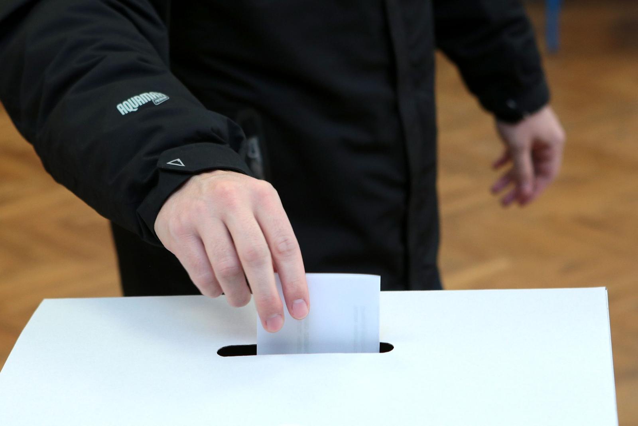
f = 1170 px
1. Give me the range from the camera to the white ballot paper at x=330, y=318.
105.3 centimetres
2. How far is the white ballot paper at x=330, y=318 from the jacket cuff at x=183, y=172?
18.6 centimetres
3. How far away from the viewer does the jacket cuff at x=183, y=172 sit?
103.6 centimetres
